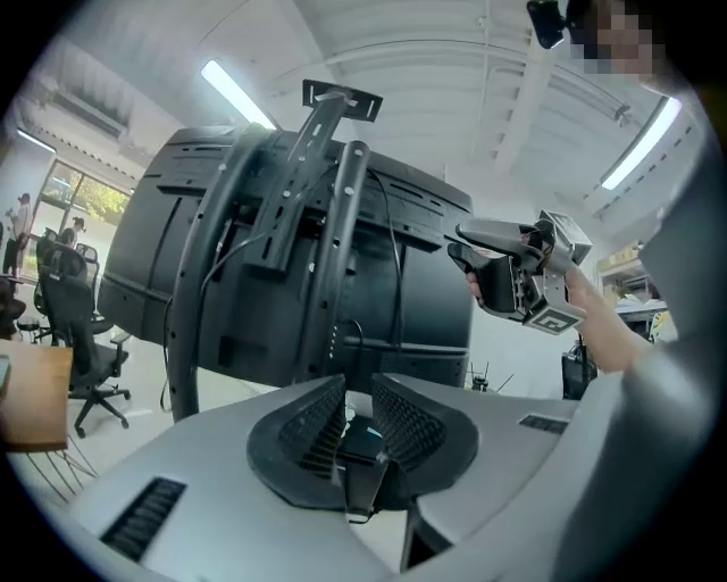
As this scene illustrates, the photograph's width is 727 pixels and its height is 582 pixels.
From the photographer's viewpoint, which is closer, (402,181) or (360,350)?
(360,350)

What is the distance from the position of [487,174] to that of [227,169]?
2589 millimetres

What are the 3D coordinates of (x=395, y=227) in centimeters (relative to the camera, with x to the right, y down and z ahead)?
(7.0, -12.0, 32.9)

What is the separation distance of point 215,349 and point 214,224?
23.3 centimetres

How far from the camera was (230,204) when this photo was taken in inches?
9.15

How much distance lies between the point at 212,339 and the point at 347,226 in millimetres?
330

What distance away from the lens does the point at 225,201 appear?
0.726ft

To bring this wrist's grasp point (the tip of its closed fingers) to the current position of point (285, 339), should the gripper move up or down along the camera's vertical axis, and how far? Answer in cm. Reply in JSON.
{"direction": "down", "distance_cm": 4.5}

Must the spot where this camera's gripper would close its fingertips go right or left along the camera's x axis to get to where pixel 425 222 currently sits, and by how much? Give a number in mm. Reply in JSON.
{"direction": "right", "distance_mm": 134}

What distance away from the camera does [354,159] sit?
0.882ft

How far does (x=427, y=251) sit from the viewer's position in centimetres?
37.1

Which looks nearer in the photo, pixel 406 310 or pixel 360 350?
pixel 360 350

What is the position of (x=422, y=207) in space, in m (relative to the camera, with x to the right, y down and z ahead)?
(0.138, -0.181, 0.355)

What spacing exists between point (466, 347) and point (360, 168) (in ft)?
1.802

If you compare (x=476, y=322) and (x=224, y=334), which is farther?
(x=476, y=322)

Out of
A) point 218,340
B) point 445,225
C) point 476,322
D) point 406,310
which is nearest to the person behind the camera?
point 218,340

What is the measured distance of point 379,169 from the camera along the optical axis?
0.458 m

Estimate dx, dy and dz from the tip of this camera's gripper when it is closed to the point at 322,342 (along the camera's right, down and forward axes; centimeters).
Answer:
(-6.2, 2.3, 12.0)

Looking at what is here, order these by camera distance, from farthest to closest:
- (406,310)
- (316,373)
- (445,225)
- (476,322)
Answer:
(476,322) → (445,225) → (406,310) → (316,373)

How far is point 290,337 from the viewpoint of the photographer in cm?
30.7

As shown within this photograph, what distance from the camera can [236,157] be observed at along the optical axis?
219 millimetres

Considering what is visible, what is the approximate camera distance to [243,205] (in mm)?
279

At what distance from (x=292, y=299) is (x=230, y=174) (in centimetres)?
25.3

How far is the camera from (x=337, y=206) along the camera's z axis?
25.4cm

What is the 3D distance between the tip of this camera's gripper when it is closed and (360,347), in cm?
26.6

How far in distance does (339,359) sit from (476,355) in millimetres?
1446

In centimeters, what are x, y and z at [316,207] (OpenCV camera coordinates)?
(-8.1, -14.7, 29.3)
